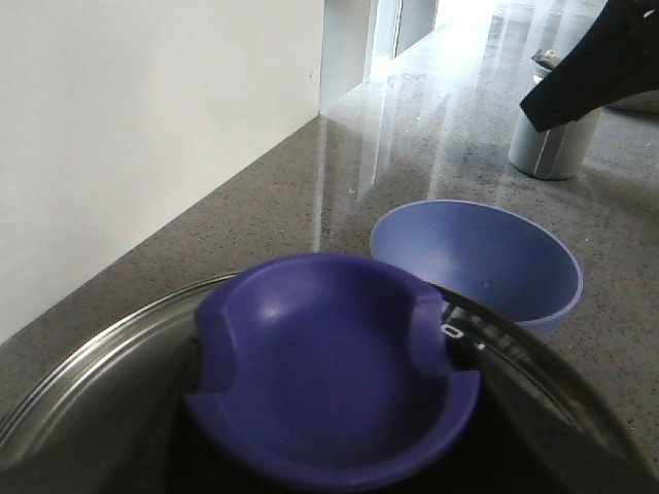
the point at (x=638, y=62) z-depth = 271 millimeters.
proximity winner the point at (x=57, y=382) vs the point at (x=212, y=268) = The point at (x=57, y=382).
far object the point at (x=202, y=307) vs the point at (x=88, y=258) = The point at (x=88, y=258).
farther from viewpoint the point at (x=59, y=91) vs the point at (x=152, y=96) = The point at (x=152, y=96).
